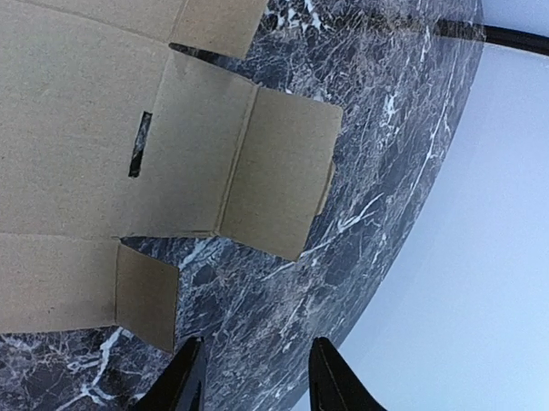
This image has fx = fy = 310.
**Need to align with the cardboard at <231, 161>: what's my horizontal and vertical correction? Round it. Write numbers in words.**
two centimetres to the left / three centimetres up

**What's the along-axis gap between the gripper tips and the cardboard at <231, 161>? Round it. Write numbers in words.**
ten centimetres

